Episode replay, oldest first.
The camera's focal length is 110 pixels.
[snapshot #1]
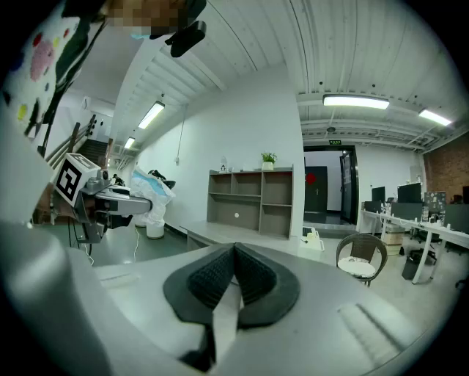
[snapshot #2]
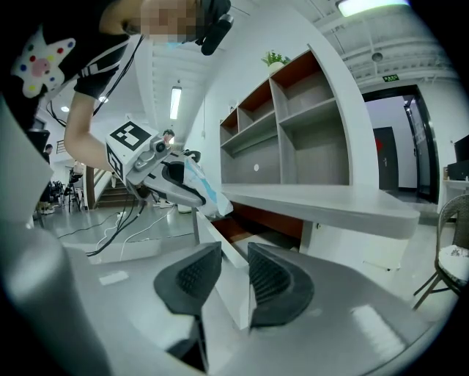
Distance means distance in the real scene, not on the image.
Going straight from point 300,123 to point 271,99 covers 0.3 metres.
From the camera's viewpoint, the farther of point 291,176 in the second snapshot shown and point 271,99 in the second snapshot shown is point 271,99 in the second snapshot shown.
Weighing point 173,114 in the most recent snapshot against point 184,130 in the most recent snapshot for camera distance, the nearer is point 173,114 in the most recent snapshot.
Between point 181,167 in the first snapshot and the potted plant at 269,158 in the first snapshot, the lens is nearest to the potted plant at 269,158 in the first snapshot.
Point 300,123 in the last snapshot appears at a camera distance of 0.4 metres.
